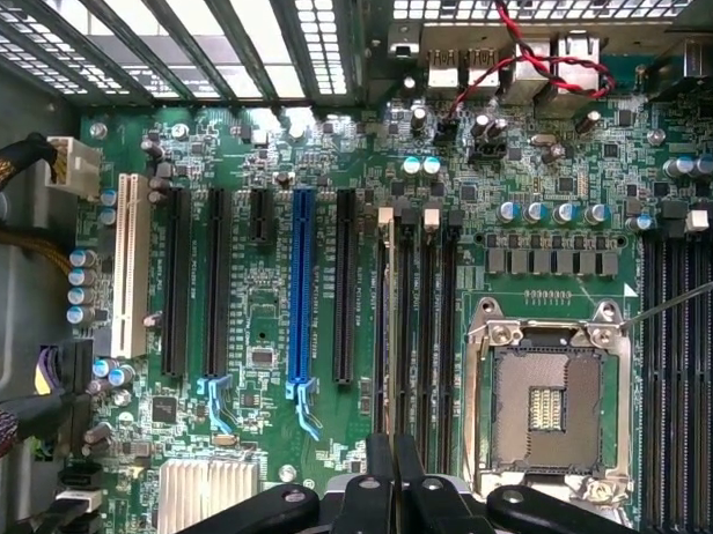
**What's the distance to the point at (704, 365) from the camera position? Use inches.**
8.2

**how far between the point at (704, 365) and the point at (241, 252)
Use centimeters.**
22.3

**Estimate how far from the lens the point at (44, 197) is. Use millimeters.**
215

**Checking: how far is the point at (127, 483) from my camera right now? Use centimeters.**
21.8

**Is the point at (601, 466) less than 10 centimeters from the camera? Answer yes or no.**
no

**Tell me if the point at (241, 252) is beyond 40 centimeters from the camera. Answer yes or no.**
no

